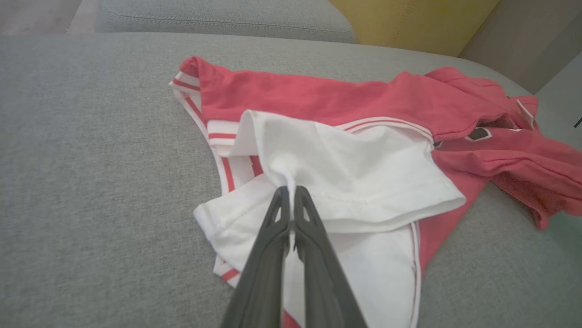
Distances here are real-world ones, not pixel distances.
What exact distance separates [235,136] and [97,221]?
0.09 m

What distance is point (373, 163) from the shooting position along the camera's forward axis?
14.2cm

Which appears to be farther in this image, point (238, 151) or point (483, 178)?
point (483, 178)

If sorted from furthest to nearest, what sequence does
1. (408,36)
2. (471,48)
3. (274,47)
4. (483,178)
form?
(471,48) > (408,36) > (274,47) > (483,178)

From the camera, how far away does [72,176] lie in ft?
0.40

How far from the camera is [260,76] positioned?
0.17 metres

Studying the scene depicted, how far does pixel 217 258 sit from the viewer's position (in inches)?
4.40

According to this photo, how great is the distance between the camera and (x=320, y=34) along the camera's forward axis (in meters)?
0.49

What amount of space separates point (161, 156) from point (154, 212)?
0.128 ft

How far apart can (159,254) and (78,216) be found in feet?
0.16

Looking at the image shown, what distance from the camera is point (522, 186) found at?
17.9cm

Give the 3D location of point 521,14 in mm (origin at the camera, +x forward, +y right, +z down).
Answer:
(507, 570, -396)

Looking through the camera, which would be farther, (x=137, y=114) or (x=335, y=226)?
(x=137, y=114)

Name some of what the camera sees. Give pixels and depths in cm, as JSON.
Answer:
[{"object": "white sleeve fabric", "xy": [291, 175], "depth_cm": 11.3}]

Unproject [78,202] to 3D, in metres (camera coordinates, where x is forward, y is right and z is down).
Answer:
(0.114, -0.113, 0.015)

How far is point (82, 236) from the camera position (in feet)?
0.34

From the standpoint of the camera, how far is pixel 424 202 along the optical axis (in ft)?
0.41

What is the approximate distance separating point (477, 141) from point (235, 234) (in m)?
0.21
